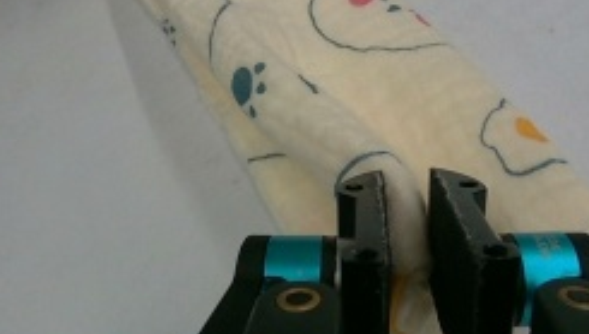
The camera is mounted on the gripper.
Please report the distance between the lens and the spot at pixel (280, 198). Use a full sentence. The spot at pixel (280, 198) lies at roughly 14.8 cm from the camera.
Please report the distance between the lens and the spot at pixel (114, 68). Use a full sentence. The spot at pixel (114, 68) lies at roughly 23.0 cm from the camera.
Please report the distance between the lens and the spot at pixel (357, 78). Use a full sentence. The spot at pixel (357, 78) lies at roughly 15.1 cm from the camera.
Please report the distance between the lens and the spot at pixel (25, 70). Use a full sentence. The spot at pixel (25, 70) lies at roughly 25.5 cm from the camera.
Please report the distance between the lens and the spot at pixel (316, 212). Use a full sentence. The spot at pixel (316, 212) lies at roughly 13.4 cm from the camera.
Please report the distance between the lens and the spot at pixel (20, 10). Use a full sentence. The spot at pixel (20, 10) lies at roughly 29.2 cm from the camera.
